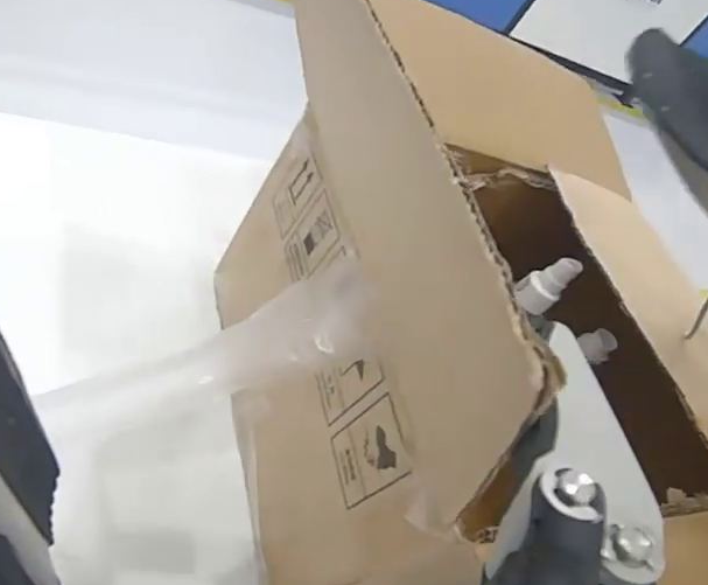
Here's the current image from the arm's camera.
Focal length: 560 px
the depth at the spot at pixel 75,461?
around 0.289 metres

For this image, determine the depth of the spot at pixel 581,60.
around 3.513 metres

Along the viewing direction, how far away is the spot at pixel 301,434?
around 0.282 metres

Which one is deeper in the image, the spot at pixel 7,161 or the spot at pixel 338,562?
the spot at pixel 7,161

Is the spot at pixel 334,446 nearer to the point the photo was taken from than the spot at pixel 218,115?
yes

